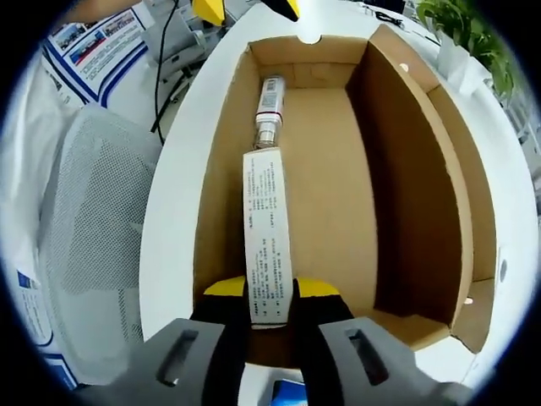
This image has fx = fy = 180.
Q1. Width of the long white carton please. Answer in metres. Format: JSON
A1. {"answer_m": 0.026}

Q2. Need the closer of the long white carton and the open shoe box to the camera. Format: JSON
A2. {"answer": "long white carton"}

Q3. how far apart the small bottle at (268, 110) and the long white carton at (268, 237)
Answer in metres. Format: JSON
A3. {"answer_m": 0.144}

